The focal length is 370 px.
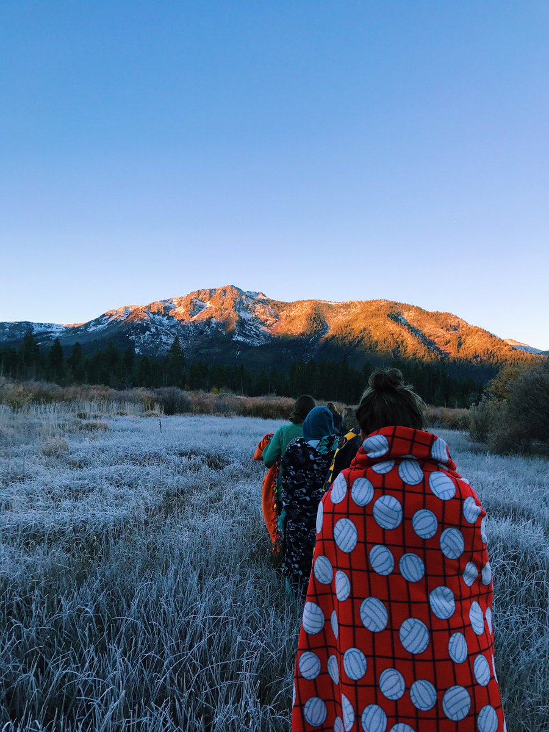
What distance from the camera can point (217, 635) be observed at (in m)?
2.24

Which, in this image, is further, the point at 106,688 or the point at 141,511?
the point at 141,511

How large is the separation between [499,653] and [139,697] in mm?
2145

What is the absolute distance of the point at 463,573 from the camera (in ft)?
4.09

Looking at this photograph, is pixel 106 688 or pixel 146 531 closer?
pixel 106 688

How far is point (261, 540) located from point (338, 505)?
114 inches

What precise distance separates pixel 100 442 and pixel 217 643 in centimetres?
710

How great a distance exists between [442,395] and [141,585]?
2684 inches

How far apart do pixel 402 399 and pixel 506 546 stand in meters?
3.24

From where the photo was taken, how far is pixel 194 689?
6.17ft

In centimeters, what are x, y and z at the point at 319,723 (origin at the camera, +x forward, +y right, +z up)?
(135, 16, -130)

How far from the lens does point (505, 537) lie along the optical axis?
3.78 meters

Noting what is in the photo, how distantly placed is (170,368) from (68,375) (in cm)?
1644

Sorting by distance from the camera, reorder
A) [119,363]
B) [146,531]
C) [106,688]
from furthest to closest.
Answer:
[119,363], [146,531], [106,688]

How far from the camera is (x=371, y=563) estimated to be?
1.25 metres

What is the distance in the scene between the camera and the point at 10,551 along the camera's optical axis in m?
3.06

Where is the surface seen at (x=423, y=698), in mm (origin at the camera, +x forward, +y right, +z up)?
(1158, 462, -1034)

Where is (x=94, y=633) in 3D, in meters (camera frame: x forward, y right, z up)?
(2.21, -1.07, -1.59)

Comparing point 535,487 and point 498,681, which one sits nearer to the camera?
point 498,681

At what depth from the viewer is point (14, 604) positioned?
2.38 m

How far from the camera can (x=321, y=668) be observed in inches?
53.8

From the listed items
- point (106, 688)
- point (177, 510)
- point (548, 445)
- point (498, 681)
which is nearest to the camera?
point (106, 688)

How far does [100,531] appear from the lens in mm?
3818
